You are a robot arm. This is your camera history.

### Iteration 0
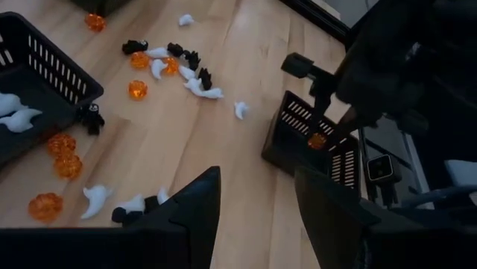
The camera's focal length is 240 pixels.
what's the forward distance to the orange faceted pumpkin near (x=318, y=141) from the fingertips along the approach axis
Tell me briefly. Approximately 9.2 in.

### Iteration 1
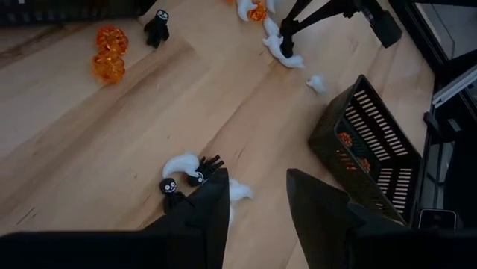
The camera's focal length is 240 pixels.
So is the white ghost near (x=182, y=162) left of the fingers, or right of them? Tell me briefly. Left!

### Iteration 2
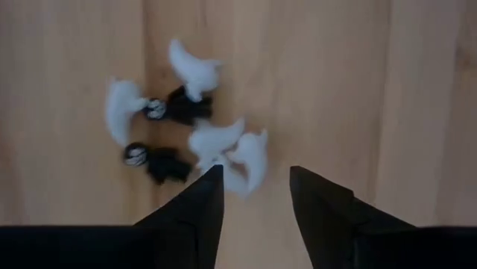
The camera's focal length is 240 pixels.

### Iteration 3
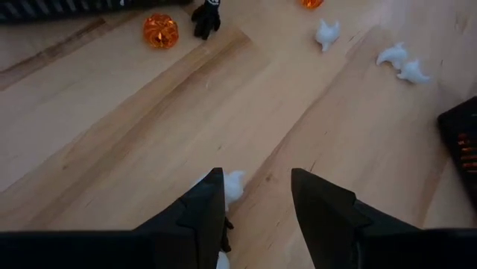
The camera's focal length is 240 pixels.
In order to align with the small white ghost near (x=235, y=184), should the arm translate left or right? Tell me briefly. Hmm, left.
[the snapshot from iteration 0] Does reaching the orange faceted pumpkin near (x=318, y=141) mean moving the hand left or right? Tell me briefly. Easy: right.
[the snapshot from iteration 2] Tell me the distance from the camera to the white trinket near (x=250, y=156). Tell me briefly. About 5.2 in from the camera.
